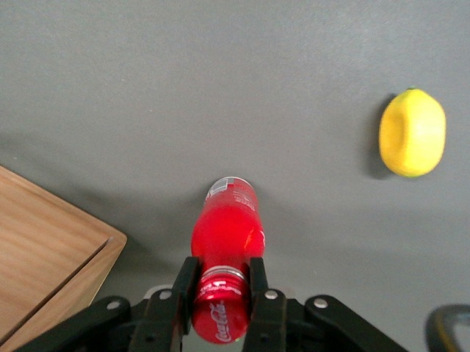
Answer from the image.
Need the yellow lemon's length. It's about 8.7 centimeters long.
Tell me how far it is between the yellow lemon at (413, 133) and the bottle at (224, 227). 20.2 centimeters or so.
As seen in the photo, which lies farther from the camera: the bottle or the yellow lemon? It's the yellow lemon.
